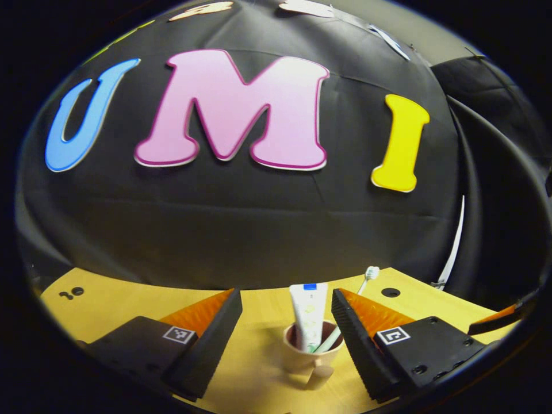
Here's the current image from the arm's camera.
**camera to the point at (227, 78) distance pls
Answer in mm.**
Estimated at 258 millimeters.

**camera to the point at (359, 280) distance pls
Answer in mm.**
Estimated at 426 millimeters.

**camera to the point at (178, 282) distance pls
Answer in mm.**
Estimated at 351 millimeters.

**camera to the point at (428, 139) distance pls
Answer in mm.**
Estimated at 385 millimeters.

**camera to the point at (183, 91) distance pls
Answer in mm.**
Estimated at 242 millimeters.

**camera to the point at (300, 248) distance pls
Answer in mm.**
Estimated at 388 millimeters.

